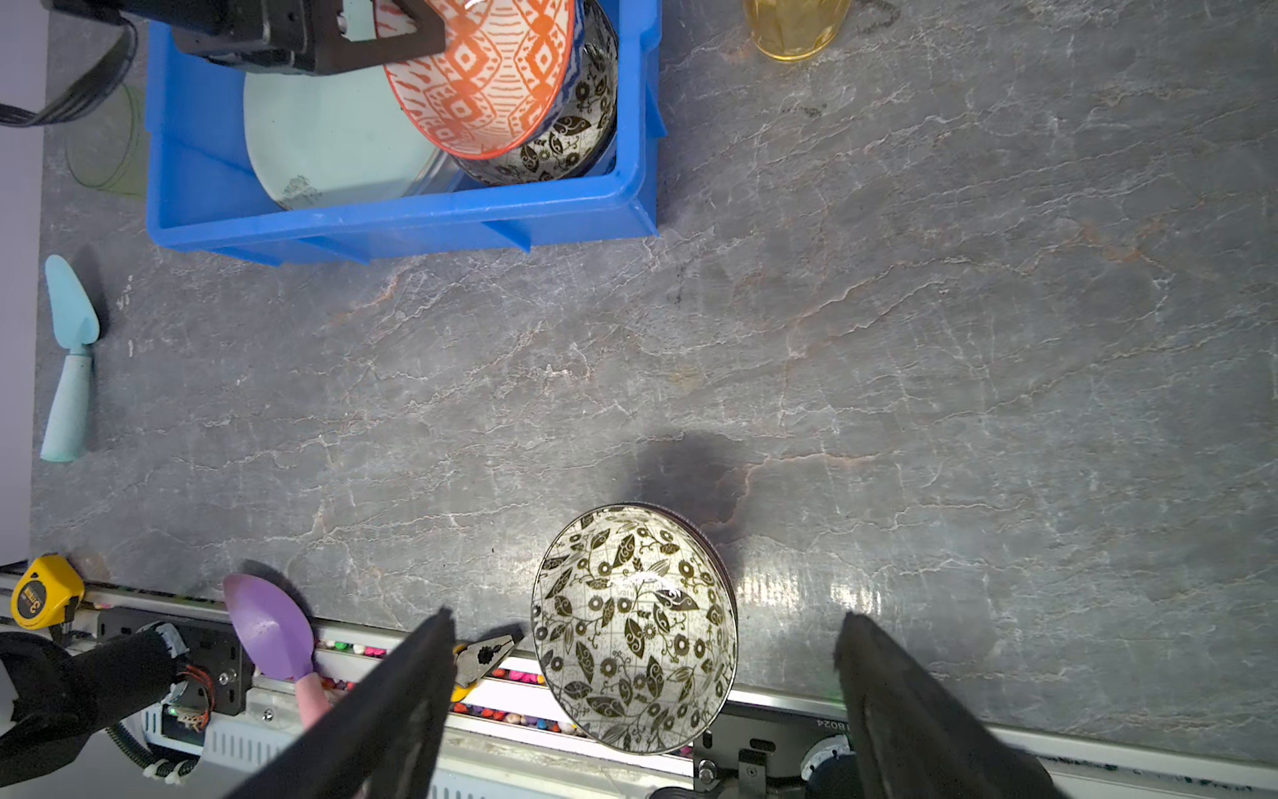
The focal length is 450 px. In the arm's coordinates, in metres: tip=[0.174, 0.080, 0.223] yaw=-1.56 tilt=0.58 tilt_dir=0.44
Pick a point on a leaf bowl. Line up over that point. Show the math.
Leaf bowl: at (566, 145)
Where the gripper would land: (726, 484)
Offset right in the picture ~ -0.081 m
Offset up in the picture ~ 0.188 m
Picture right, in the arm's axes = (cos(yaw), sin(yaw)) = (cos(-1.56), sin(-1.56)) = (0.011, -1.000)
Picture up, in the arm's axes = (-sin(yaw), cos(yaw)) = (1.000, 0.011)
Move = offset right * picture right + offset up * picture up = -0.081 * (0.011, -1.000) + 0.188 * (1.000, 0.011) = (0.187, 0.083) m
Goal = tip + move = (0.174, 0.080) + (0.187, 0.083) = (0.361, 0.163) m
Length of the move = sqrt(0.187**2 + 0.083**2) = 0.205 m
Lined up before moving (within 0.02 m)? 0.205 >= 0.02, so no
